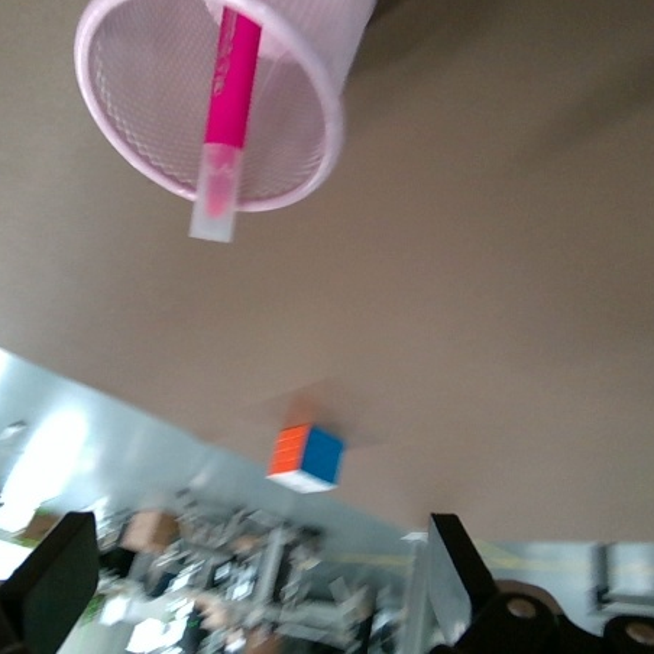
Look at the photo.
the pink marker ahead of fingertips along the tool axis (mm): 31
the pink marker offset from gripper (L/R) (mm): left: 9
